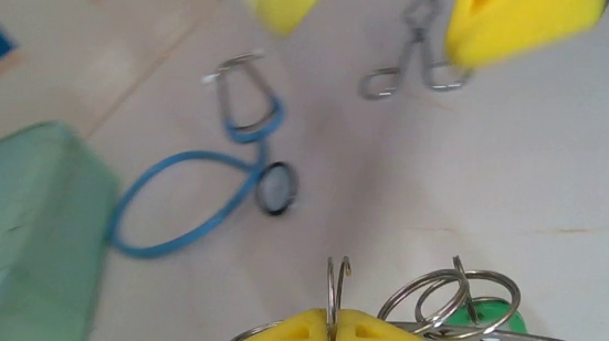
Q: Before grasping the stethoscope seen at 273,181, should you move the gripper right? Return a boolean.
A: false
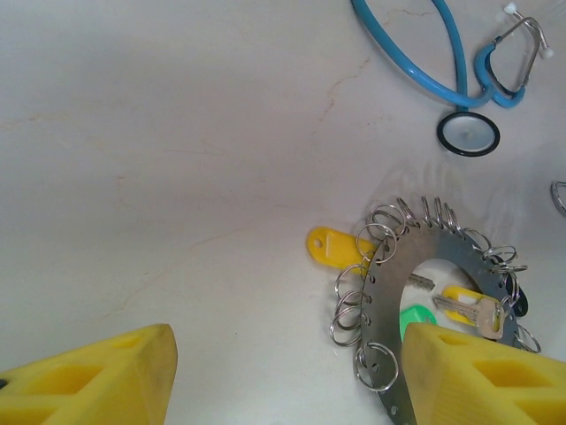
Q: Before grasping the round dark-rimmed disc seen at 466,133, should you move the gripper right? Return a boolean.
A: true
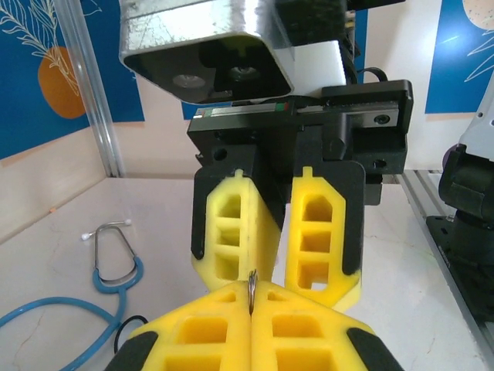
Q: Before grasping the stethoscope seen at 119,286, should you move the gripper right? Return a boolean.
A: false
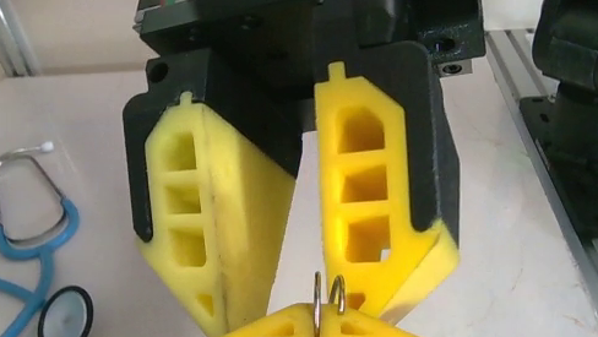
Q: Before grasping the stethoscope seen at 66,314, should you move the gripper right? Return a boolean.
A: false
